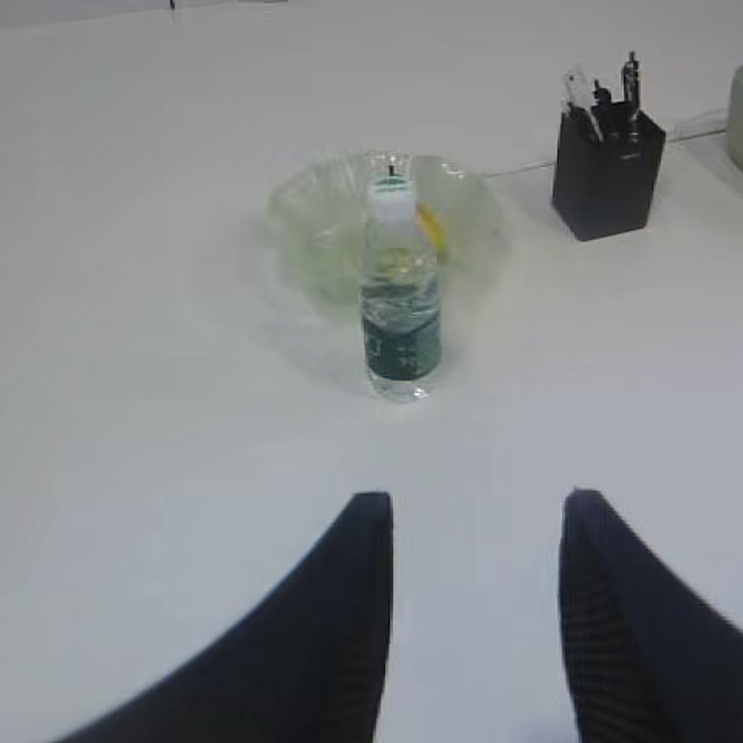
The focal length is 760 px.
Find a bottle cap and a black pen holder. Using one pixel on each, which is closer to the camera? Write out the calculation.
Bottle cap: at (390, 194), depth: about 47.7 cm
Black pen holder: at (604, 181), depth: about 70.4 cm
Comparison: 47.7 < 70.4
Answer: bottle cap
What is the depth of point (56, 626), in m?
0.459
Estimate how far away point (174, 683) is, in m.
0.070
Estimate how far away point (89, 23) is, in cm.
113.3
